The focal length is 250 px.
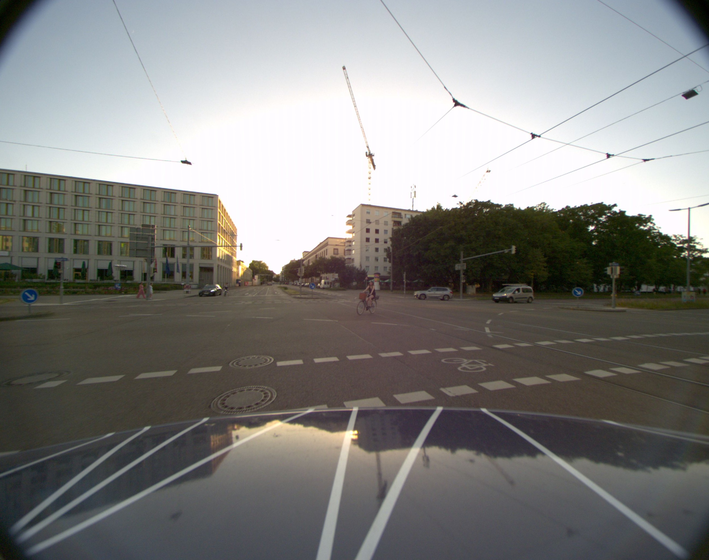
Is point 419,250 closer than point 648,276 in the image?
Yes

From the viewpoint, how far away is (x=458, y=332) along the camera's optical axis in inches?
354

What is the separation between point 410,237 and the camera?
42.1m

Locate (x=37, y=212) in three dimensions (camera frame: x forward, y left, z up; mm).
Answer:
(50246, 64174, 14069)

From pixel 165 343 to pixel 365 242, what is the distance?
232 ft

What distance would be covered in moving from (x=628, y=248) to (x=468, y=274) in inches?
1367

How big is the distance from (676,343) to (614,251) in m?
53.3

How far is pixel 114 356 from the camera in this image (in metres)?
5.59

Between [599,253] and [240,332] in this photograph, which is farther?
[599,253]

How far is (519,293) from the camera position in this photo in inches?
987

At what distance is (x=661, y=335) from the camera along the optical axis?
885cm

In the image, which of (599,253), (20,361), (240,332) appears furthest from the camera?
(599,253)

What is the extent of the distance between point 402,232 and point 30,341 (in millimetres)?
43189

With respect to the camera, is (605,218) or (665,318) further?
(605,218)

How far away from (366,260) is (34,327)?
6603 cm

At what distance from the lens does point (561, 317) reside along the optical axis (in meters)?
13.5

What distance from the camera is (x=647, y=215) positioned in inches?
2108

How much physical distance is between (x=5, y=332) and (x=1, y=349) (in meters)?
3.16

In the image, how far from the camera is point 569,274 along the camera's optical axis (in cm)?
4170

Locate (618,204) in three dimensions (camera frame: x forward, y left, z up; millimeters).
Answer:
(46361, -48815, 14507)

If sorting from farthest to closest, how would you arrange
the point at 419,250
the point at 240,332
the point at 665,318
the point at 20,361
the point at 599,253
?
the point at 599,253 → the point at 419,250 → the point at 665,318 → the point at 240,332 → the point at 20,361

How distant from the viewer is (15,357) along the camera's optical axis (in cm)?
557

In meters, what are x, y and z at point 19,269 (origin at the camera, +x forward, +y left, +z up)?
(48.53, 65.51, 2.60)
